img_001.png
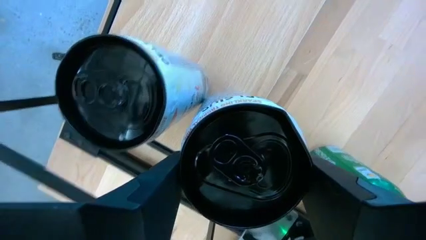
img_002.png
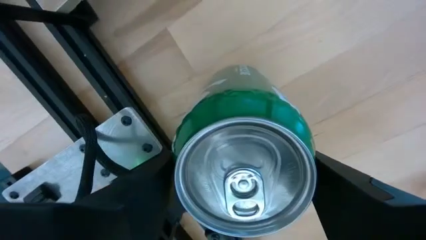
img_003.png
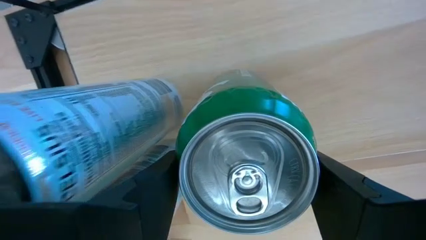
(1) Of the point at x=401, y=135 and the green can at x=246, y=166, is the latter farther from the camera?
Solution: No
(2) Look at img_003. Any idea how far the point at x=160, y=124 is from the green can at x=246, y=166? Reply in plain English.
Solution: Best guess: 0.094 metres.
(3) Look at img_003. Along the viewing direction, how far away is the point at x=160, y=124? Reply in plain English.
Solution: It's roughly 0.157 metres from the lens.
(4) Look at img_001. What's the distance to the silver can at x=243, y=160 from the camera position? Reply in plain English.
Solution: Roughly 0.088 metres.
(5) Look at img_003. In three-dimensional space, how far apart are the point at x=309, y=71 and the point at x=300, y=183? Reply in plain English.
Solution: Approximately 0.136 metres.
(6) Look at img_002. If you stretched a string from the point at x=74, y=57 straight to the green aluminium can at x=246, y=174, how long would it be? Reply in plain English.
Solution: Somewhere around 0.178 metres.
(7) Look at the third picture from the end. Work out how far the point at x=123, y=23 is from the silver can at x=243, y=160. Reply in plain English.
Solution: About 0.239 metres, straight-line.
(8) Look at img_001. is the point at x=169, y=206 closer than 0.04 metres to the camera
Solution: No
